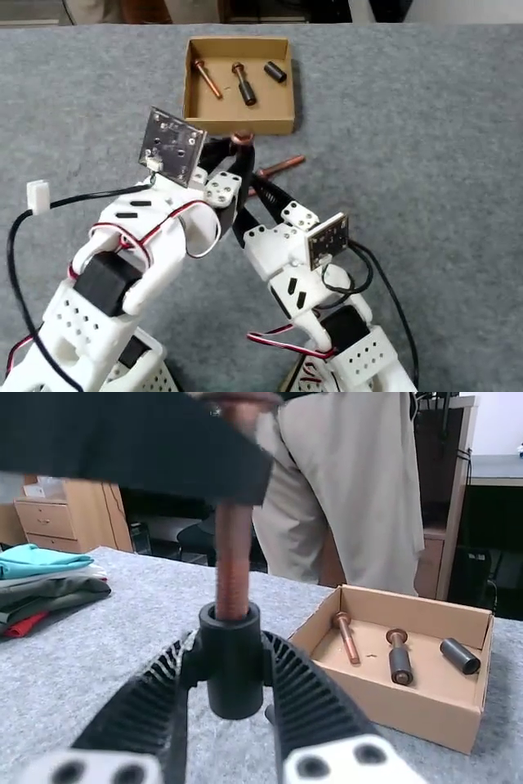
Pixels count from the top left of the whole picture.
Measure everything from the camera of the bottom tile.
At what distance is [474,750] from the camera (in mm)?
257

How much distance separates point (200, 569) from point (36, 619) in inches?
9.42

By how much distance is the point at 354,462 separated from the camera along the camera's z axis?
61.9 centimetres

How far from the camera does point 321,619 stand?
39.2 centimetres

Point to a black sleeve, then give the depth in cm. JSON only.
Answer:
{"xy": [233, 678], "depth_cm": 11.8}

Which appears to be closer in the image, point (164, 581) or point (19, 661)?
point (19, 661)

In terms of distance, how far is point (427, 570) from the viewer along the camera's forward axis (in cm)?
107.5

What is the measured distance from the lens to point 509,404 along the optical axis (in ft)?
4.122

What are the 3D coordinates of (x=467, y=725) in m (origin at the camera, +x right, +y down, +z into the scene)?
(0.139, 0.095, 0.246)

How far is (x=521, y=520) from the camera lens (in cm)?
113.0

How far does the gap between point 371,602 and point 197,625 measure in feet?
0.670

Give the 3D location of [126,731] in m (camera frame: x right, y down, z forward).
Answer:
(-0.029, 0.033, 0.084)

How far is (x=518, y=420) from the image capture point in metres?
1.259

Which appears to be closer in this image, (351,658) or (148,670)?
(148,670)

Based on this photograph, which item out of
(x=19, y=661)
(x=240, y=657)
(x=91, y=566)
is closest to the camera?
(x=240, y=657)

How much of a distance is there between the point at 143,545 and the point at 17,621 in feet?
5.704

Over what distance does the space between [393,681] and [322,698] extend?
261 mm

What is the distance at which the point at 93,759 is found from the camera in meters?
0.073
